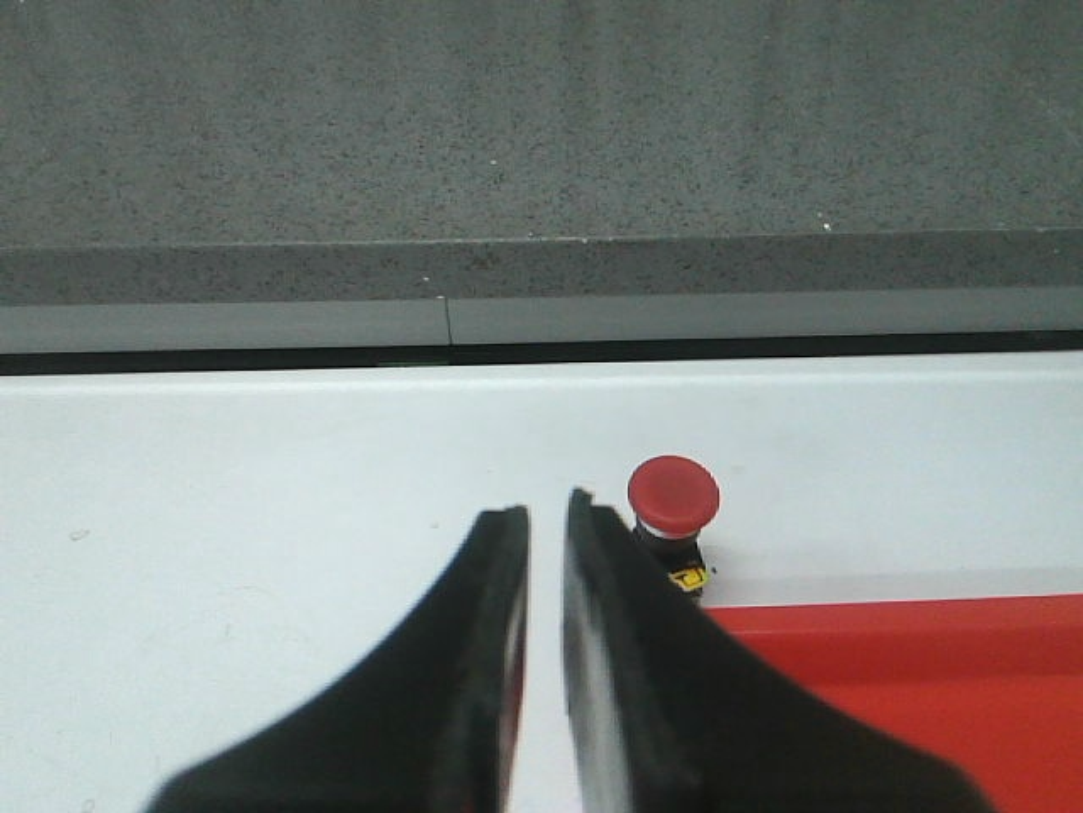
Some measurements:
Planning a pinch grasp: is the red button narrower than the 0.61 in finger gap? no
